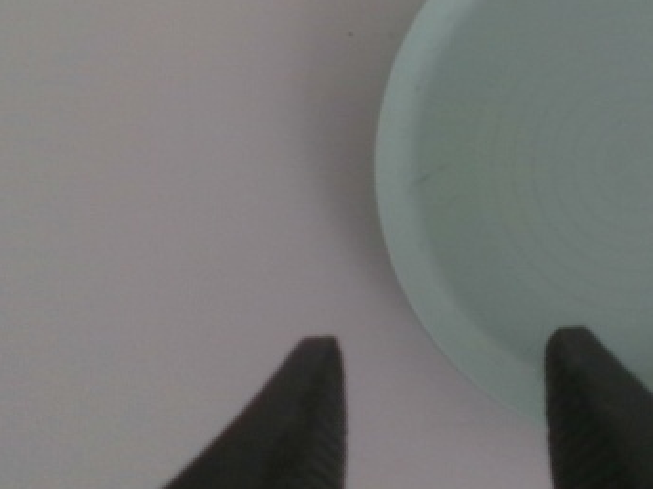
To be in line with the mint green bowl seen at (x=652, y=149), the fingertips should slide 7.6cm right.
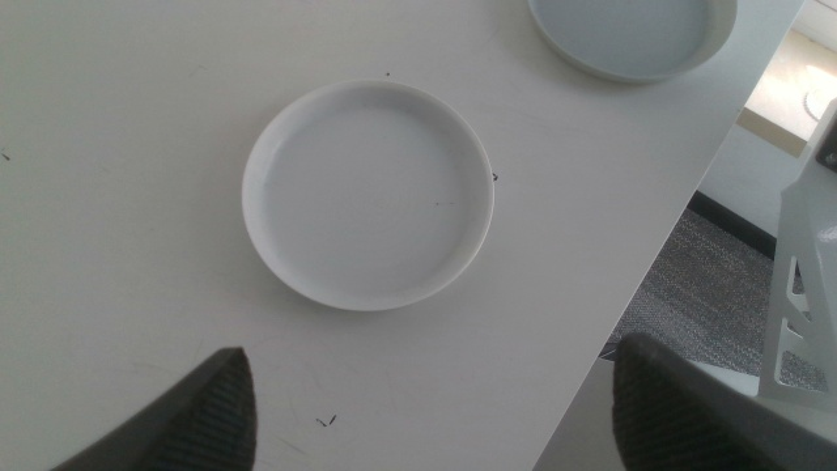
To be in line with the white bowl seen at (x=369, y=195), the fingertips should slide 3.9cm left.
